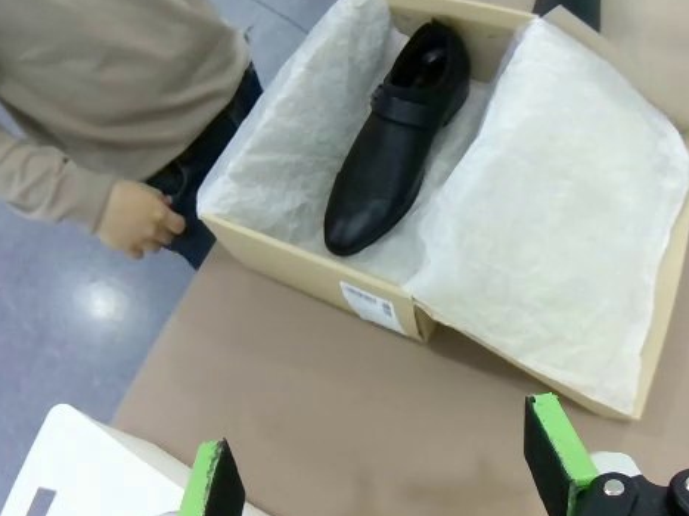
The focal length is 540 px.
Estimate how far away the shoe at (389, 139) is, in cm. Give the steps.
Real size ≈ 7.3 cm
Endpoints: (363, 126), (427, 158)
Size in pixels = √((427 − 363)² + (158 − 126)²) = 72 px
Depth = focal length × real size ÷ size in pixels = 540 × 7.3 ÷ 72 = 54.8 cm
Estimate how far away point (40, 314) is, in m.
1.843
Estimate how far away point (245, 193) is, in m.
0.488
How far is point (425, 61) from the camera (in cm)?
56.1
